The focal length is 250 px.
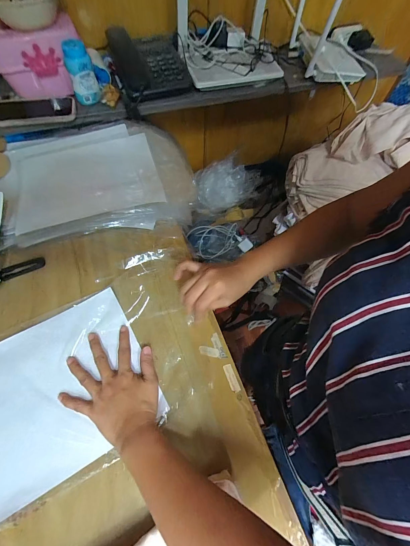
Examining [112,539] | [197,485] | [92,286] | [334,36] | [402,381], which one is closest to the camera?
[402,381]

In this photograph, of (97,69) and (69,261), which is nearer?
(69,261)

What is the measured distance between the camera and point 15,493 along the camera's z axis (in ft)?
0.897

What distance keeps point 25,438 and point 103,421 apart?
98 millimetres

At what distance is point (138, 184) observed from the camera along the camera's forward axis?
46.9 centimetres

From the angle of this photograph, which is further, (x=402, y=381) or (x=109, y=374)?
(x=109, y=374)

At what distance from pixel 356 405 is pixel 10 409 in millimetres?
391

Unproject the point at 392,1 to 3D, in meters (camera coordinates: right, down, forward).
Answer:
(0.533, -0.773, 0.703)

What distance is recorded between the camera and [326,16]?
0.698m

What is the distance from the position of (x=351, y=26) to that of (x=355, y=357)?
37.86 inches

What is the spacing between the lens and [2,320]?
370 mm

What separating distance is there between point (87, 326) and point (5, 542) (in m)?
0.234

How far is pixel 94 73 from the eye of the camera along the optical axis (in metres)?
0.516

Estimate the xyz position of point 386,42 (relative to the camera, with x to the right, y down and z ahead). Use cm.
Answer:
(58.1, -74.0, 79.3)

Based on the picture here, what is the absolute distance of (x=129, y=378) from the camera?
320 millimetres

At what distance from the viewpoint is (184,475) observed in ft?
0.747

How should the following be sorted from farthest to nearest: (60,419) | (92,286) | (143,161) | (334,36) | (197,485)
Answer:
(334,36), (143,161), (92,286), (60,419), (197,485)

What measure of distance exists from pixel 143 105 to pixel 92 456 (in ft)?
2.134

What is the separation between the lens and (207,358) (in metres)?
0.358

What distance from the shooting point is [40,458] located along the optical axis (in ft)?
0.955

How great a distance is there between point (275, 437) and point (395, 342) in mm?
292

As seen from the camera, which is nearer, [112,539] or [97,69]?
[112,539]

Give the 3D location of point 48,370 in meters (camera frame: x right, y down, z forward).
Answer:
(-0.217, 0.136, 0.343)
